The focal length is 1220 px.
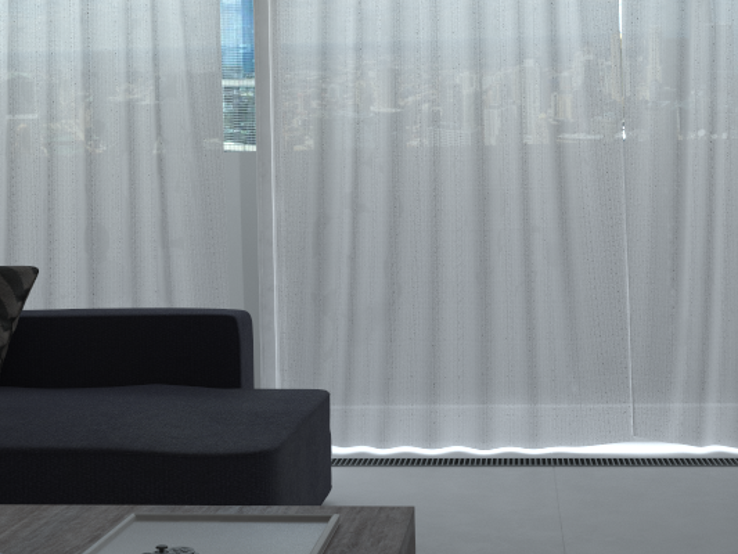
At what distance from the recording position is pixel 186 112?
13.3ft

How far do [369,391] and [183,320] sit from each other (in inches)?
32.2

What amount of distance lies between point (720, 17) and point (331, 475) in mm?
1851

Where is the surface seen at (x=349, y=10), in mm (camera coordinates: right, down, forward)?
(-63, -866, 3925)

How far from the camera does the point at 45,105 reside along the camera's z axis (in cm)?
409

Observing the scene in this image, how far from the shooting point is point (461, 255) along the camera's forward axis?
155 inches

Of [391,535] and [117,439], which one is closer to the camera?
[391,535]

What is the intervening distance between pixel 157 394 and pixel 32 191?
4.15 ft

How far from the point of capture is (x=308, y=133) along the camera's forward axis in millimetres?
3966

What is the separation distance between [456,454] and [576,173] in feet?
3.16

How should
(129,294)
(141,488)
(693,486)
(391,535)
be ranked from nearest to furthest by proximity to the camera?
(391,535), (141,488), (693,486), (129,294)

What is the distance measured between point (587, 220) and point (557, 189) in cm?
15

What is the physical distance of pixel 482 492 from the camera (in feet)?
11.1

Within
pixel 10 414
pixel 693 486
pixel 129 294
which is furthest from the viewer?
pixel 129 294

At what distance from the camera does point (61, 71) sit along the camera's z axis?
408 cm

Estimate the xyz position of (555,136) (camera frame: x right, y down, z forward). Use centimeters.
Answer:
(58, -44, 379)

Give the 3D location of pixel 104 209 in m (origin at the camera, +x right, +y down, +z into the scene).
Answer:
(-0.88, -0.23, 4.07)

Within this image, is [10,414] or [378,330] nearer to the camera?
[10,414]

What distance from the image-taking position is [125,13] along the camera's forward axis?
4018 mm

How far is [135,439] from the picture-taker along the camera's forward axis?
8.61 ft

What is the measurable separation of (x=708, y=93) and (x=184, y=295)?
71.0 inches

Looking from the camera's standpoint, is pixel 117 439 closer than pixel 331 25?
Yes

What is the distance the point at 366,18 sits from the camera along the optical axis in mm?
3891
